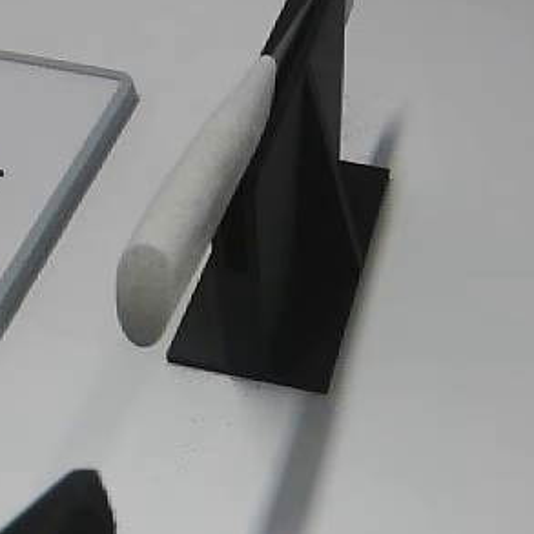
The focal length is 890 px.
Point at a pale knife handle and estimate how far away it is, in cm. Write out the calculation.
Location: (174, 234)
Edge pixels: (165, 180), (223, 211)
Size in pixels = sqrt((223 - 165)^2 + (211 - 180)^2) = 66 px
True size ≈ 2.0 cm
Depth = focal length * true size / size in pixels = 890 * 2.0 / 66 = 27.0 cm
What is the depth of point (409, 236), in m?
0.478
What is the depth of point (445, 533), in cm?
37.4
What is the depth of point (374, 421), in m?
0.405
